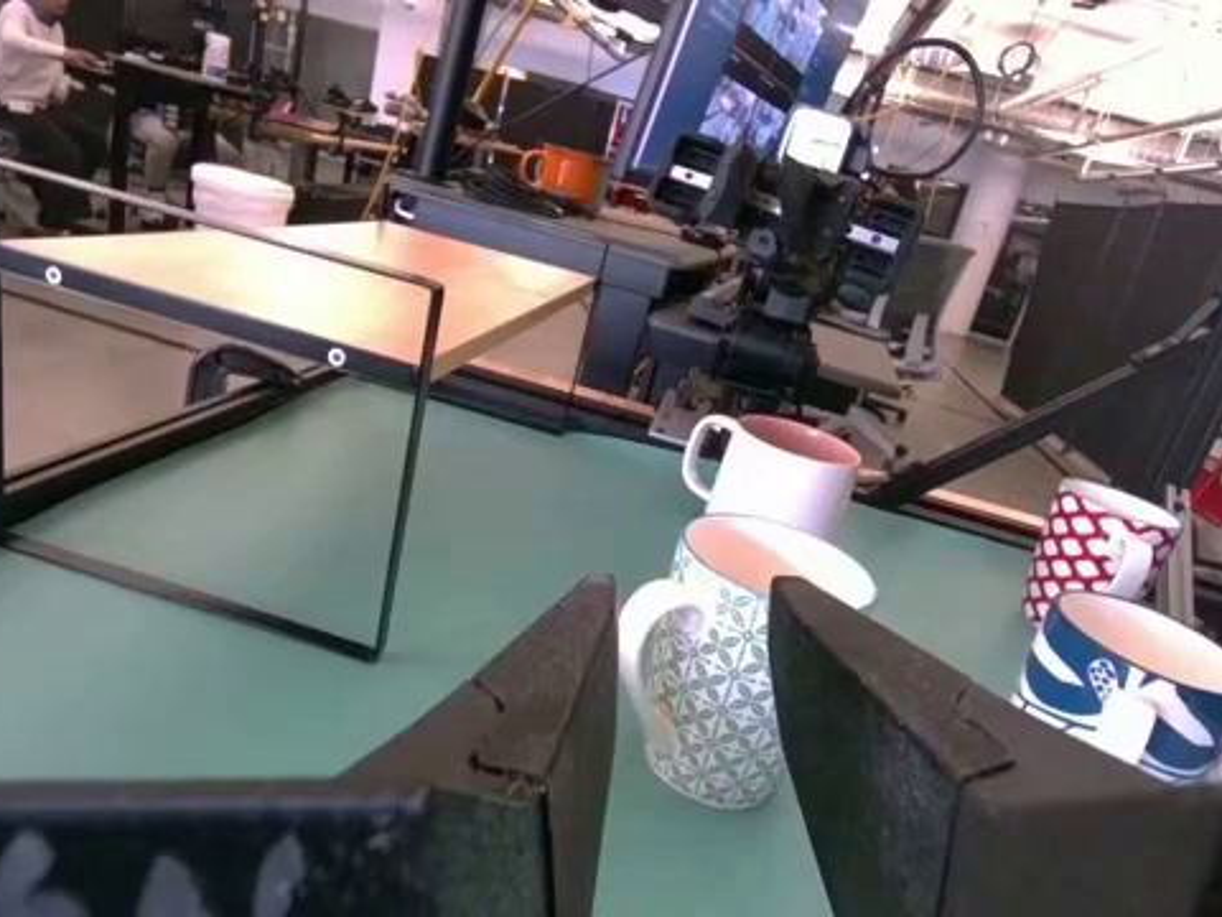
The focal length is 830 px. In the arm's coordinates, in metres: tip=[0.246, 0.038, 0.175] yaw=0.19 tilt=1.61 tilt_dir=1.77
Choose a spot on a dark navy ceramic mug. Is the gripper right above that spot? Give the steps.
Dark navy ceramic mug: pixel (1131, 683)
Going straight down, the gripper lands: below the picture
Error right in the picture ~ 0.224 m
Error up in the picture ~ 0.195 m
Picture right, in the arm's axes = (cos(yaw), sin(yaw)) = (cos(0.19), sin(0.19)) = (0.982, 0.189)
Picture up, in the arm's axes = (-sin(yaw), cos(yaw)) = (-0.189, 0.982)
Move = error right * picture right + error up * picture up = 0.224 * (0.982, 0.189) + 0.195 * (-0.189, 0.982) = (0.183, 0.234) m
Target = tip + move = (0.246, 0.038) + (0.183, 0.234) = (0.429, 0.272) m
Length of the move = sqrt(0.183**2 + 0.234**2) = 0.297 m
Lined up (within 0.02 m)? 0.297 >= 0.02, so no
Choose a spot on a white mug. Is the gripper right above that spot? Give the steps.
White mug: pixel (696, 671)
Going straight down, the gripper lands: below the picture
Error right in the picture ~ 0.048 m
Error up in the picture ~ 0.190 m
Picture right, in the arm's axes = (cos(yaw), sin(yaw)) = (cos(0.19), sin(0.19)) = (0.982, 0.189)
Picture up, in the arm's axes = (-sin(yaw), cos(yaw)) = (-0.189, 0.982)
Move = error right * picture right + error up * picture up = 0.048 * (0.982, 0.189) + 0.190 * (-0.189, 0.982) = (0.011, 0.196) m
Target = tip + move = (0.246, 0.038) + (0.011, 0.196) = (0.257, 0.234) m
Length of the move = sqrt(0.011**2 + 0.196**2) = 0.196 m
Lined up (within 0.02 m)? 0.196 >= 0.02, so no
